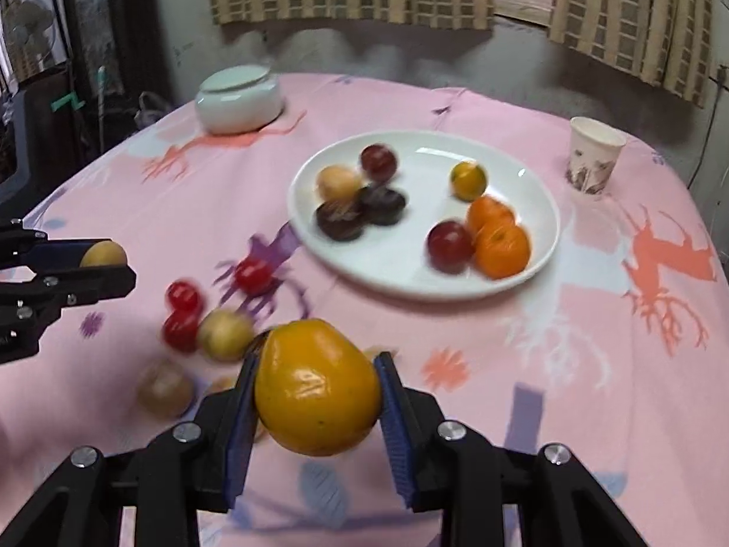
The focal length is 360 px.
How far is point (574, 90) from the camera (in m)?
0.730
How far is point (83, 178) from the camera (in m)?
0.457
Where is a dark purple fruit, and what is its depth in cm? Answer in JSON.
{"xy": [340, 221], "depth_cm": 30.1}
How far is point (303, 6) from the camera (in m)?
0.914
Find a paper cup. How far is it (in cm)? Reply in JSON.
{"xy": [598, 143], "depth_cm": 28.4}
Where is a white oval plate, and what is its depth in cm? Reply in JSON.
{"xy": [385, 261], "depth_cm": 29.6}
